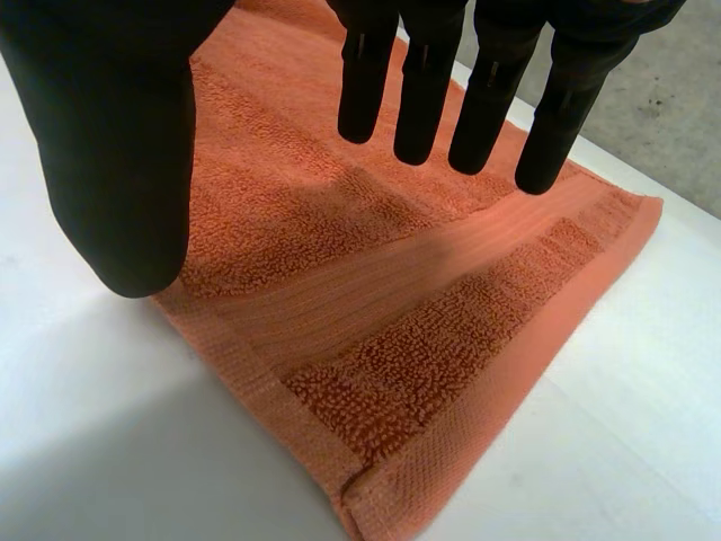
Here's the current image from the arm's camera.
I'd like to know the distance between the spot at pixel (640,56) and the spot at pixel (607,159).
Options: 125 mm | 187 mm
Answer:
125 mm
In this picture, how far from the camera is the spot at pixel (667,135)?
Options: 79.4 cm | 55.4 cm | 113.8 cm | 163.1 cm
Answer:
55.4 cm
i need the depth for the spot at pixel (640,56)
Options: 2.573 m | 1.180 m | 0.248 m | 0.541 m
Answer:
0.541 m
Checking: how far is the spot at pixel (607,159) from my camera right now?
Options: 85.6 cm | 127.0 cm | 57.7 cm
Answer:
57.7 cm
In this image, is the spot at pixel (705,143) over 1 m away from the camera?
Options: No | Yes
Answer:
No
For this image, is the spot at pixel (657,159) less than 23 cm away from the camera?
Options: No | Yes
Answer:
No
